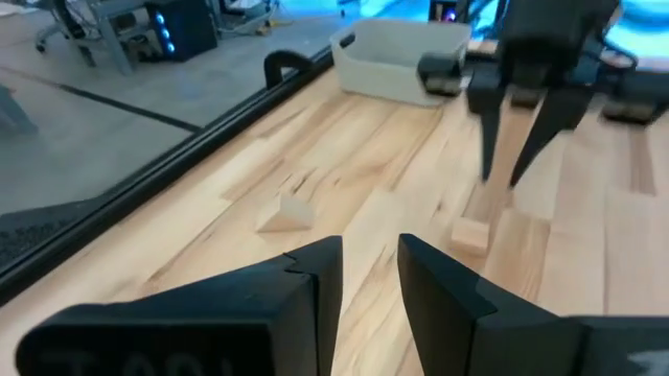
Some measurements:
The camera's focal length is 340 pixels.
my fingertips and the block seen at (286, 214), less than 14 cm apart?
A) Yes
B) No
B
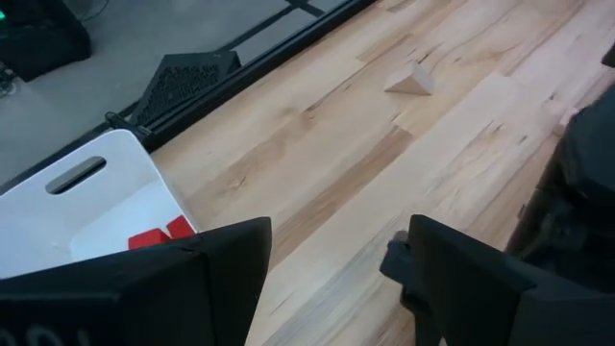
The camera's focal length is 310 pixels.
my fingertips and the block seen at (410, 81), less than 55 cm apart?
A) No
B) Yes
B
